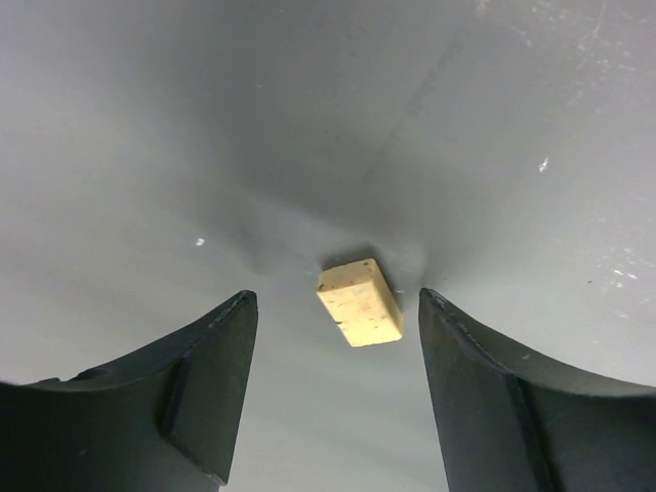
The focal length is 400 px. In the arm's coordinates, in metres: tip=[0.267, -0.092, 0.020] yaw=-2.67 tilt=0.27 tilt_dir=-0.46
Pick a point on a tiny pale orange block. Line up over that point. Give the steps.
Tiny pale orange block: at (359, 301)
Where the gripper would land: (335, 298)
Error right in the picture: about 0.010 m
Error up in the picture: about 0.005 m
Picture right, in the arm's axes = (cos(yaw), sin(yaw)) = (cos(-2.67), sin(-2.67)) = (-0.891, -0.454)
Picture up, in the arm's axes = (-sin(yaw), cos(yaw)) = (0.454, -0.891)
Move = error right * picture right + error up * picture up = 0.010 * (-0.891, -0.454) + 0.005 * (0.454, -0.891) = (-0.007, -0.009) m
New position = tip + move = (0.267, -0.092) + (-0.007, -0.009) = (0.260, -0.101) m
Length of the move = sqrt((-0.007)^2 + (-0.009)^2) = 0.011 m
Already lined up (within 0.02 m)? 0.011 < 0.02, so yes
